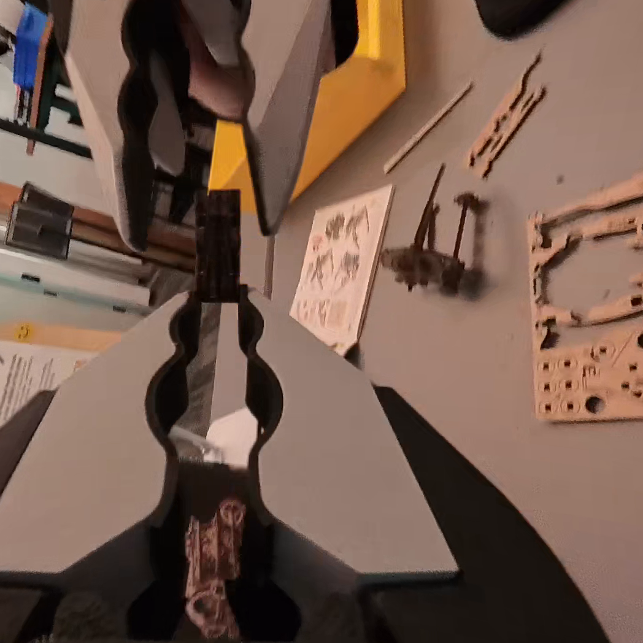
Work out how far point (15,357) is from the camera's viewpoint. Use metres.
0.512

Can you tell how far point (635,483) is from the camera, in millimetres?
275

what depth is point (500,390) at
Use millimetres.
348

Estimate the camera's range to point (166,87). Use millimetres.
169

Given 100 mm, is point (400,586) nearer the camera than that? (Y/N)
Y

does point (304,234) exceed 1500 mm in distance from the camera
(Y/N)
N

